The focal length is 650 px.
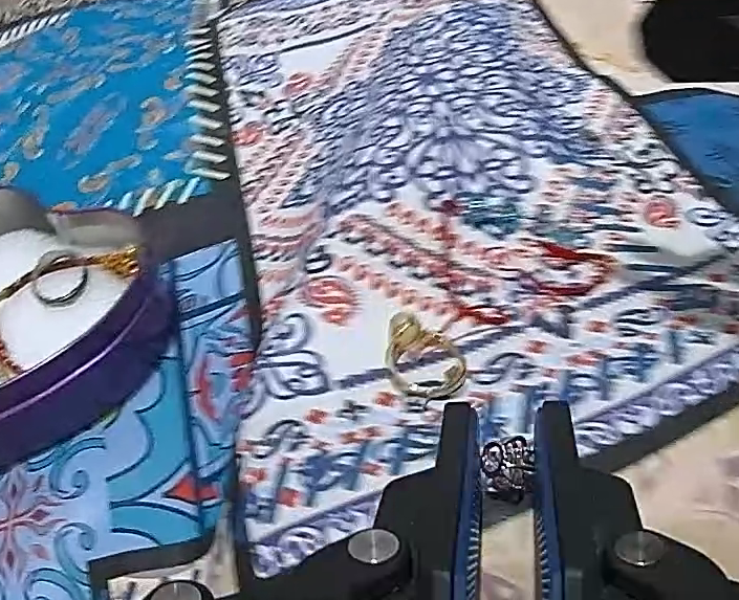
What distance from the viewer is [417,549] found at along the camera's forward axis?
0.085m

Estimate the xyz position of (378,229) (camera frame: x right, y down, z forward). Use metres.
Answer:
(0.003, -0.021, 0.192)

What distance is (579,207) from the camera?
0.640ft

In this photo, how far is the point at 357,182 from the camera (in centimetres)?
20.4

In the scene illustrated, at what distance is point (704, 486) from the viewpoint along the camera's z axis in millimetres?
117

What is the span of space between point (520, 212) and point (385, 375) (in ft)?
0.234

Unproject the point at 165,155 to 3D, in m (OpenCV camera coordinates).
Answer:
(-0.094, -0.063, 0.277)

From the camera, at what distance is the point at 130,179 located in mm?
270

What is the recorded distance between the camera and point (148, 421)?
0.201 meters

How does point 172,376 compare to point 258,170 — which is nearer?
point 172,376

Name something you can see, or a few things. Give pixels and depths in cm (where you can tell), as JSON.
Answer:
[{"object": "patterned bedspread", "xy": [426, 174], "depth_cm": 20.4}, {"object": "gold ring", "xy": [422, 357]}, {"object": "heart-shaped purple tin", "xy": [40, 320], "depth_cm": 20.1}, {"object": "small silver filigree charm", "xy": [509, 462], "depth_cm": 12.3}]

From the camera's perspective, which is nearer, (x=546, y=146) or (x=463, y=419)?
(x=463, y=419)

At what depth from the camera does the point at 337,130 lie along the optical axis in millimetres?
261

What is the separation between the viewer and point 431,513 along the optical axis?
0.092 metres

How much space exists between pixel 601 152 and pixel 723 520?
140mm

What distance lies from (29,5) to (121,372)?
44.6cm

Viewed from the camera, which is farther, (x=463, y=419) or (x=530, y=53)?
(x=530, y=53)
